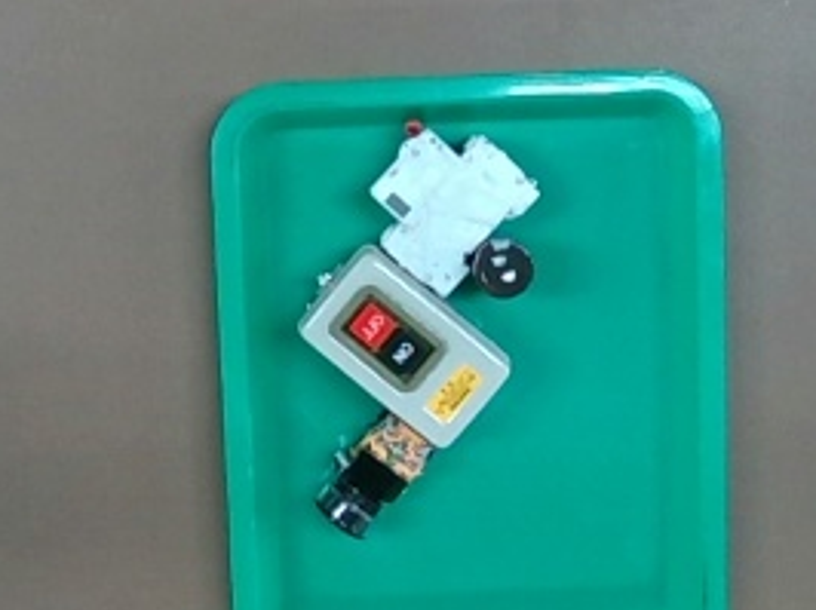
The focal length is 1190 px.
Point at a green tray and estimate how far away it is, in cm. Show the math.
Position in the image: (556, 541)
Endpoints: (224, 396), (721, 375)
Size in pixels = √((721 − 224)² + (396 − 375)²) = 497 px
Physical size ≈ 26.0 cm
Depth = focal length × physical size / size in pixels = 1190 × 26.0 / 497 = 62.3 cm
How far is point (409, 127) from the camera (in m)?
0.608
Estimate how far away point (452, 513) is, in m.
0.654
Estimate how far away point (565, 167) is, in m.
0.637
